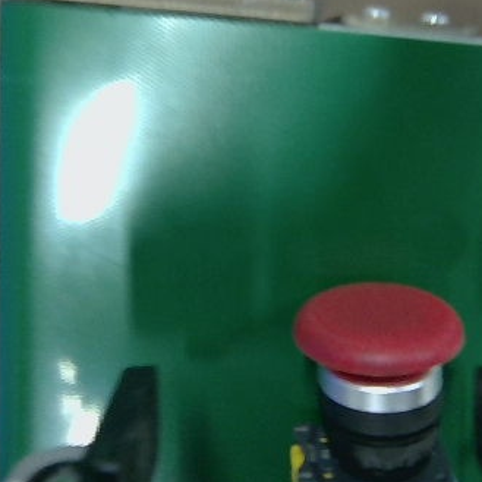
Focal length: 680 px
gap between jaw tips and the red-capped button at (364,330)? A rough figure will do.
0.02 m

